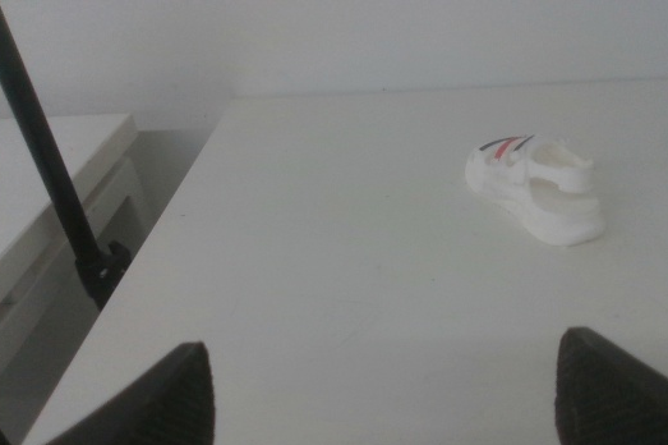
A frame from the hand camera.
Tell me if the shoe @ (535, 191) would slide into a 13 centimetres opening without touching the sides.
(A) No
(B) Yes
-> B
how long is the shoe @ (535, 191) actually, not in the image
(A) 6.3 centimetres
(B) 10.4 centimetres
-> B
How far from the black pole @ (44, 154) is the shoe @ (535, 191)?
(A) 36.3 centimetres
(B) 60.2 centimetres
(C) 99.9 centimetres
-> A
